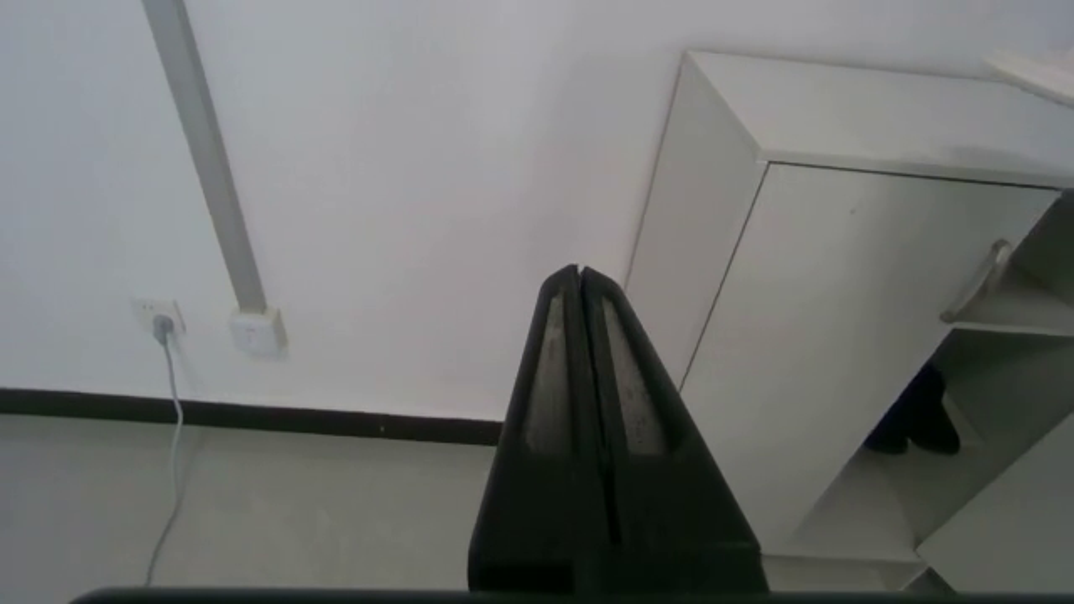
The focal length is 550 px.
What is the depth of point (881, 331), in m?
0.479
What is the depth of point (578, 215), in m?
0.694
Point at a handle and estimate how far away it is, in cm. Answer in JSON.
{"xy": [994, 269], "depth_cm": 42.7}
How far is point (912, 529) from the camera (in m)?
0.812
